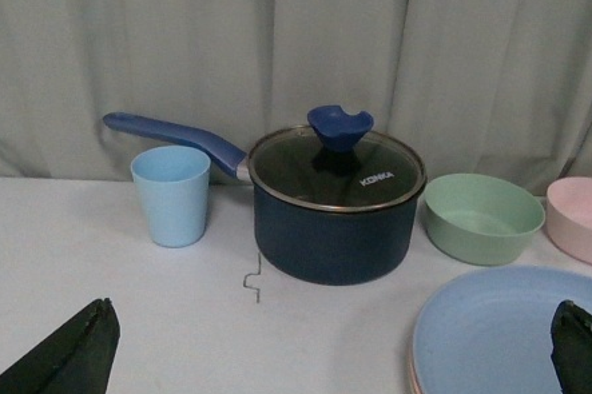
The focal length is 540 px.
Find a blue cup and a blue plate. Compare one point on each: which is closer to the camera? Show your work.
Blue cup: at (178, 198), depth ~ 50.2 cm
Blue plate: at (481, 341), depth ~ 42.8 cm
Comparison: 42.8 < 50.2
Answer: blue plate
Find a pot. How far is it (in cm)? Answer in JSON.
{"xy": [350, 227], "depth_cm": 45.7}
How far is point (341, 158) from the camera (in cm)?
51.0
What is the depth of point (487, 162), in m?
0.615
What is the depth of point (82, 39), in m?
0.528
